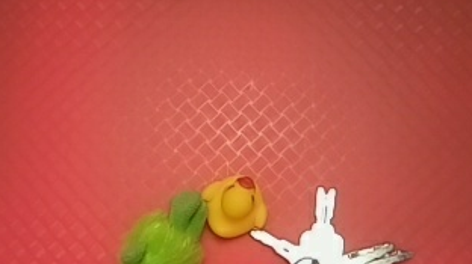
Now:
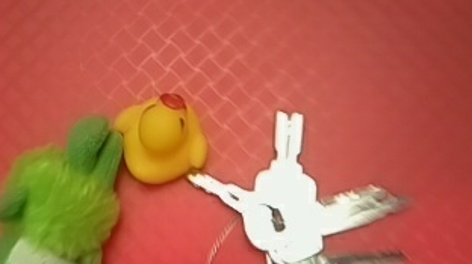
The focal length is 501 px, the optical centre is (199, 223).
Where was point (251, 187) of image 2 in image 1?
[298, 242]
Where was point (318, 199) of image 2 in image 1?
[345, 253]
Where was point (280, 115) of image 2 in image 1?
[320, 190]
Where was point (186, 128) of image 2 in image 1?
[255, 201]
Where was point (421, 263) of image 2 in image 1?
out of view
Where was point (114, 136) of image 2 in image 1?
[202, 204]
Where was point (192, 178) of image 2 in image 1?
[254, 234]
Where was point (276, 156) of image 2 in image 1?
[316, 220]
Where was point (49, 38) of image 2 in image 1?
[151, 127]
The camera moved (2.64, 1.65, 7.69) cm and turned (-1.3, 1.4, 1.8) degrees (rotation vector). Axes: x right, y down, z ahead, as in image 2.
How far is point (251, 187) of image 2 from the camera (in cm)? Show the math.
In image 1: (298, 242)
Lens distortion: small
Corrected for the turn = (298, 242) rotated by (1.3, -1.4, -1.8) degrees = (286, 228)
Shift in y = 228 - 187 = 41 px
Pixels from centre = 228 - 223 = 5 px
Depth = (focal length × move down - pixels from centre × move ahead) / shift = (501 × 1.65 - 5 × 7.69) / 41 = (826.65 - 38.45) / 41 = 788.2 / 41 = 19.2 cm
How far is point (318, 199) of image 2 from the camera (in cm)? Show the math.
In image 1: (345, 253)
Lens distortion: small
Corrected for the turn = (345, 253) rotated by (1.3, -1.4, -1.8) degrees = (332, 237)
Shift in y = 237 - 199 = 38 px
Pixels from centre = 237 - 223 = 14 px
Depth = (focal length × move down - pixels from centre × move ahead) / shift = (501 × 1.65 - 14 × 7.69) / 38 = (826.65 - 107.66) / 38 = 718.99 / 38 = 18.9 cm
